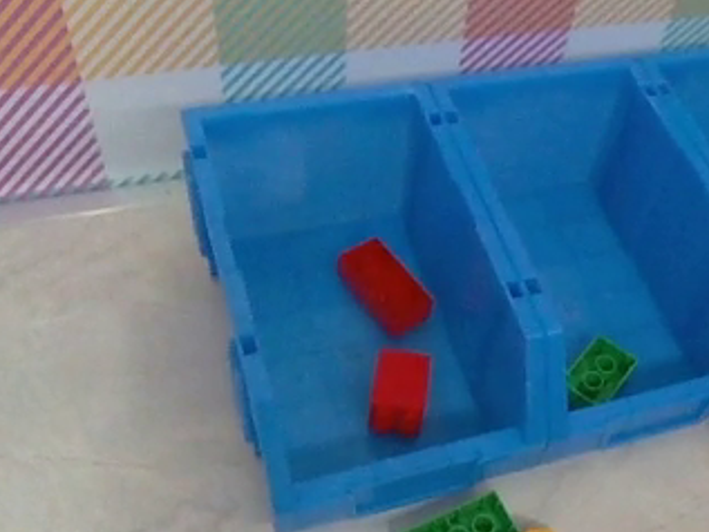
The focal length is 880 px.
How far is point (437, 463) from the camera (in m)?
0.47
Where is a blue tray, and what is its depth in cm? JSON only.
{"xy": [338, 492], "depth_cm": 45.4}
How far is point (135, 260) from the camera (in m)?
0.58
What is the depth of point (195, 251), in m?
0.59
